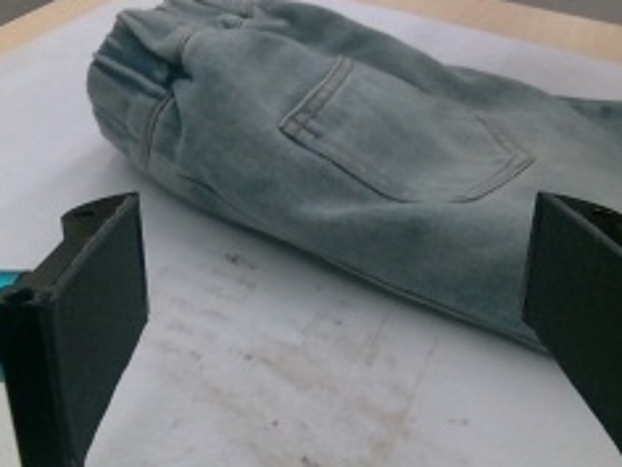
Please identify which of pixel (596, 407) and pixel (346, 304) is nearest the camera.
Pixel (596, 407) sits closer.
The shorts seen at (359, 156) — depth?
Depth: 0.258 m.
Does the camera see pixel (578, 120) from a shorter distance than pixel (117, 410)?
no
Need to know the nearer one: pixel (227, 43) or pixel (423, 447).
That would be pixel (423, 447).
